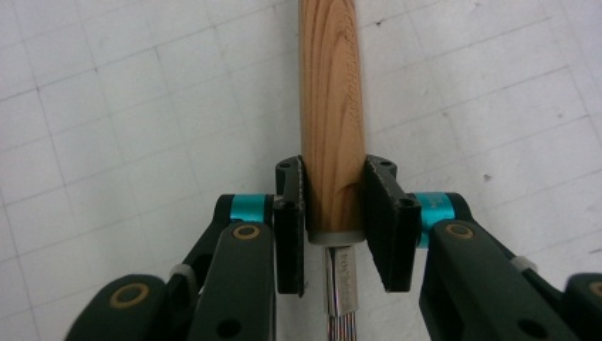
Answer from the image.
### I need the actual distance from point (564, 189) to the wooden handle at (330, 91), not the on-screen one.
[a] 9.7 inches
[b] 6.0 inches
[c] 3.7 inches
c

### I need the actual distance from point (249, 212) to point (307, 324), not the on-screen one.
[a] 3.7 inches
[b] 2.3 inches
b

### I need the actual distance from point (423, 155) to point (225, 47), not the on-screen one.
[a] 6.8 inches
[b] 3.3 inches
b

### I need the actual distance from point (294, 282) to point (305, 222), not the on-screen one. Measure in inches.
0.8 inches

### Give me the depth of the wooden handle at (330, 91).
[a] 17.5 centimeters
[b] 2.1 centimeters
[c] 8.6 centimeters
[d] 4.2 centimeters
c

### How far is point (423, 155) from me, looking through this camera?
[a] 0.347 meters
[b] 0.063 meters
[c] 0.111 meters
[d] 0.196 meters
c

